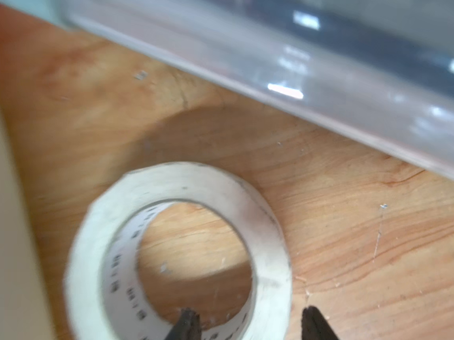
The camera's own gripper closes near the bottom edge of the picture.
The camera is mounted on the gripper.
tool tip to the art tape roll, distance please 8.7 centimetres
